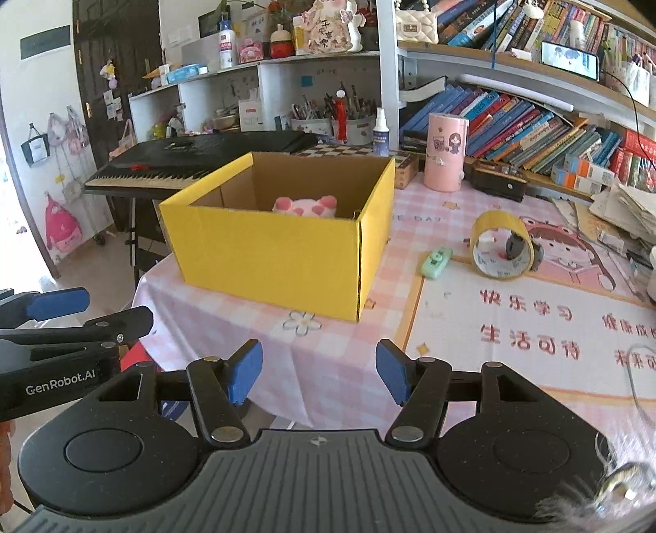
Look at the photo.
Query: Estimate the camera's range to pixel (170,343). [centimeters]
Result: 48.4
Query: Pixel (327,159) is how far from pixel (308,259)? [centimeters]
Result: 21.8
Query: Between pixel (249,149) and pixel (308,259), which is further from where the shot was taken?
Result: pixel (249,149)
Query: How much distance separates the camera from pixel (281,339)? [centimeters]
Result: 30.8
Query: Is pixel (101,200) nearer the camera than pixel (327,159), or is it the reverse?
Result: pixel (327,159)
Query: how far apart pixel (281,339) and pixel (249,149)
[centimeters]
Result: 64.7
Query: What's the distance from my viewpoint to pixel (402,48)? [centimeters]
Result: 58.8
